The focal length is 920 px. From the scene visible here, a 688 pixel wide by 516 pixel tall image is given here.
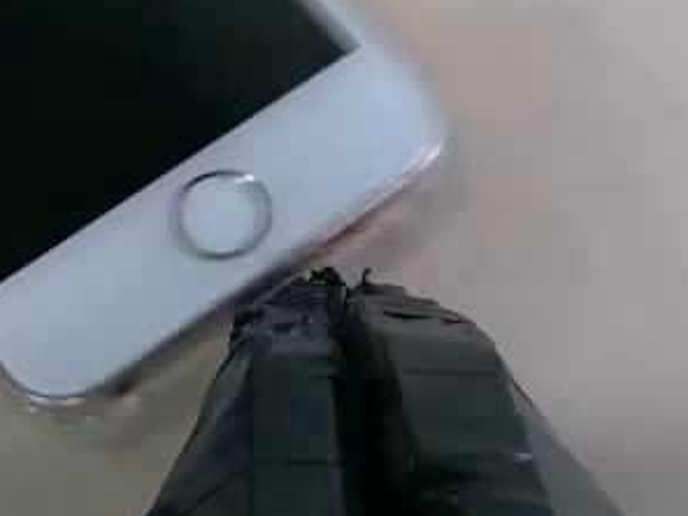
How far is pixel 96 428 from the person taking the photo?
10.3cm

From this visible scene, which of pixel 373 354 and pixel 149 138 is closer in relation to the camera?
pixel 373 354

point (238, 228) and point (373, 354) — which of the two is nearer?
point (373, 354)

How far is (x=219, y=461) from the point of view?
65mm

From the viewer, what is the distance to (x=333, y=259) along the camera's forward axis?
0.112 metres

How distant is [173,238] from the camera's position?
107 mm

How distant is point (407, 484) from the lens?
0.062m

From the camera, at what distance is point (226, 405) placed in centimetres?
7.1

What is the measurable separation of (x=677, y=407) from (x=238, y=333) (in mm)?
55

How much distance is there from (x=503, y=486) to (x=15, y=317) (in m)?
0.063

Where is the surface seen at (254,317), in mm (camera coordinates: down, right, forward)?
(6, -9, 86)

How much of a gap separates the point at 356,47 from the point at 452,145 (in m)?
0.018

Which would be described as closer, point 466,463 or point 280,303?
point 466,463

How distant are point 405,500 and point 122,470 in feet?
0.164

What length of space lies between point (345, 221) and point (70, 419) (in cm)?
3.9

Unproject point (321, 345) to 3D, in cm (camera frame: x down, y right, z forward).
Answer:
(0.7, -0.2, 7.8)

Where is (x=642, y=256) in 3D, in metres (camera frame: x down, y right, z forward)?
(0.000, 0.036, 0.117)

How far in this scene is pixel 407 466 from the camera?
0.206ft

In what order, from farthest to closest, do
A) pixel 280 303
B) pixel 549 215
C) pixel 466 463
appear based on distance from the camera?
pixel 549 215, pixel 280 303, pixel 466 463

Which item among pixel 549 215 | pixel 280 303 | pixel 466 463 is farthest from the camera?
pixel 549 215

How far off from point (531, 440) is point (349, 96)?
60 millimetres

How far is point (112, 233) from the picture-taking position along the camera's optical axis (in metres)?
0.106

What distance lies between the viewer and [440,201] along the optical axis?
0.373 feet
